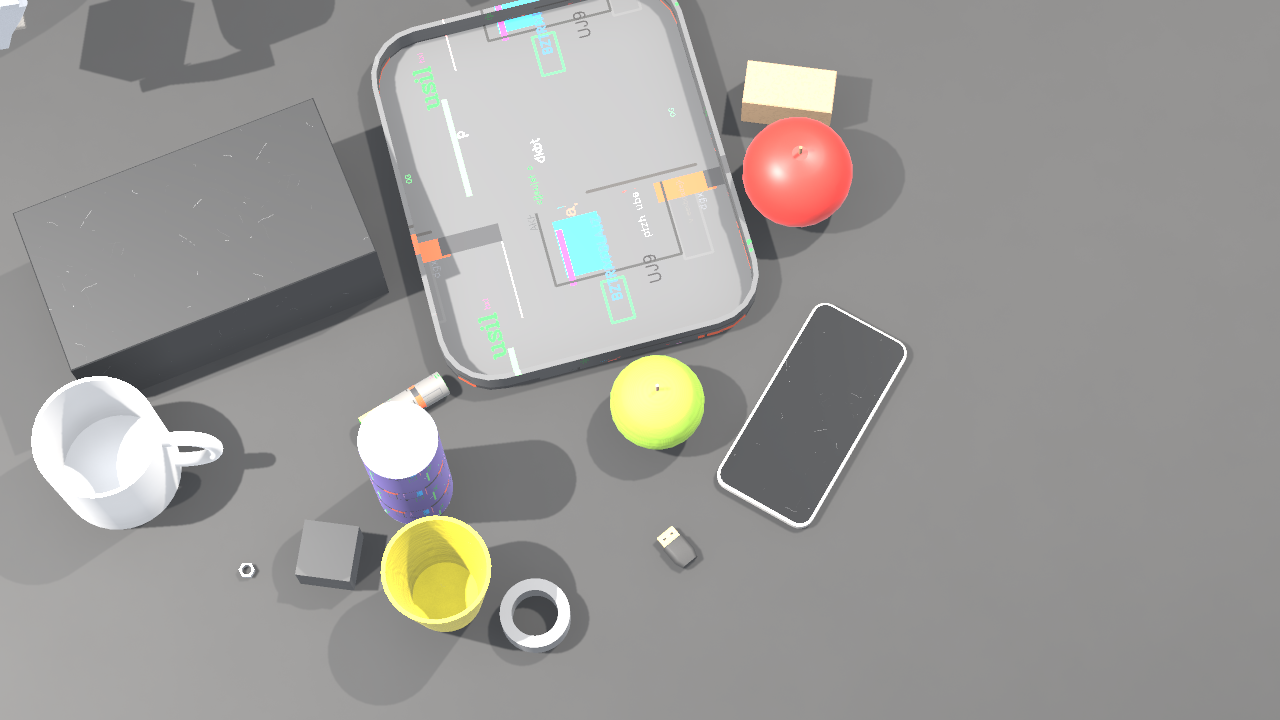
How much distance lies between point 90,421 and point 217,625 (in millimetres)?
173

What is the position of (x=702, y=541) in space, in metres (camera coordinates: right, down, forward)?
(0.044, 0.127, 1.788)

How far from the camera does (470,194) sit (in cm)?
186.4

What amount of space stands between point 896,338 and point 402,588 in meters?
0.395

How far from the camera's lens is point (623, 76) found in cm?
189.1

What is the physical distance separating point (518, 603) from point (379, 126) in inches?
14.70

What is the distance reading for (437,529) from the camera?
1725 millimetres

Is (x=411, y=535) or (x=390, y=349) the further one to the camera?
(x=390, y=349)

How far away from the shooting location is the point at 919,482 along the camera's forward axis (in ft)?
5.904

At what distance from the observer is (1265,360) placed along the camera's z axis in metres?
1.824

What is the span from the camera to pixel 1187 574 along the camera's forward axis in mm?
1778

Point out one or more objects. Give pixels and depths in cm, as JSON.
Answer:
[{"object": "block", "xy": [329, 555], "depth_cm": 175.7}, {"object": "phone", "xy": [811, 415], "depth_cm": 180.6}]

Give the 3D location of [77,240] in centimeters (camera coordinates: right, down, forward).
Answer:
(-38.7, -8.2, 176.5)

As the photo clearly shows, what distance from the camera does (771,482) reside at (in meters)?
1.792

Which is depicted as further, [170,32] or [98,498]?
[170,32]

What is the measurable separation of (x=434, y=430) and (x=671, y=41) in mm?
392

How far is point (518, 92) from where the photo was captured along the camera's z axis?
74.32 inches
